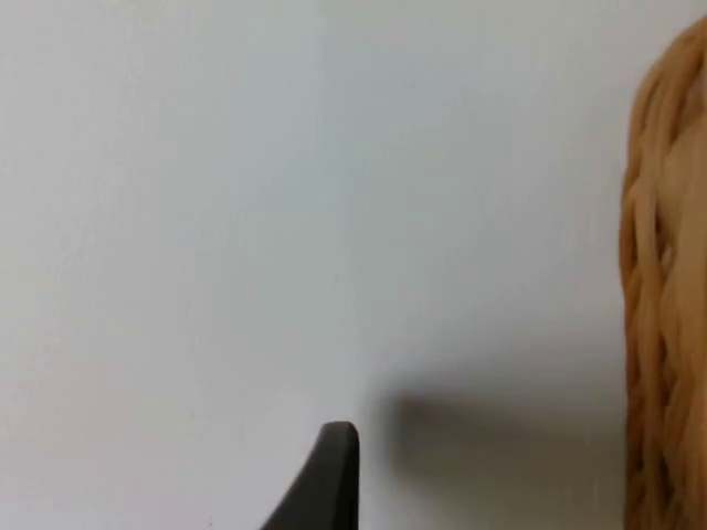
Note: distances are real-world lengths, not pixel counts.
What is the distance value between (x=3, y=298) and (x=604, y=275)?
0.117 metres

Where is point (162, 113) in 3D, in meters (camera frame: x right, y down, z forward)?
(-0.035, -0.029, 0.121)

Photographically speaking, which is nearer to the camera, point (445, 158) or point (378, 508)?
point (378, 508)

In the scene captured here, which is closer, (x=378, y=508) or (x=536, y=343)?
(x=378, y=508)

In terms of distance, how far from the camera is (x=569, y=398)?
147 millimetres

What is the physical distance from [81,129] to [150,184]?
1.5cm

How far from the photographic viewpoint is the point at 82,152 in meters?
0.120

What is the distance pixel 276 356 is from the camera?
13.7 centimetres

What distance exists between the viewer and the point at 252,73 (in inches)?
4.81

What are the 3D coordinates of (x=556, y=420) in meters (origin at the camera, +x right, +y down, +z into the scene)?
(0.043, 0.031, 0.147)

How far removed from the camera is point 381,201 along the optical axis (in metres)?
0.133

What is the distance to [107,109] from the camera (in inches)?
4.68

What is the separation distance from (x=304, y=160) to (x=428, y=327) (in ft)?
0.141

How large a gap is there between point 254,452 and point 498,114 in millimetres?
85

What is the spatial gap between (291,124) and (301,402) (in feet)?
0.186

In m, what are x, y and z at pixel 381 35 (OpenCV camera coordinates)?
(0.004, -0.044, 0.125)

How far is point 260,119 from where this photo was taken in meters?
0.124

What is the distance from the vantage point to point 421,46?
12.7 cm

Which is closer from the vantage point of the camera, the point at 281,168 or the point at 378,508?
the point at 378,508

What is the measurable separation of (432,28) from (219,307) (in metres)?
0.066

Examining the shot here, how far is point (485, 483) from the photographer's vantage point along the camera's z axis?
146 mm
